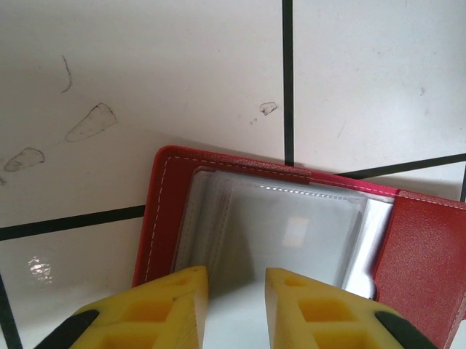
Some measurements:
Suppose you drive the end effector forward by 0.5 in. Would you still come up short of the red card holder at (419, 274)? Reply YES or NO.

YES

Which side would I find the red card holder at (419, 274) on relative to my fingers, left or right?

Easy: right.

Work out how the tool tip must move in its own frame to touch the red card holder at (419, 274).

Move 3.4 in to the right, 1.1 in down and 1.2 in forward.

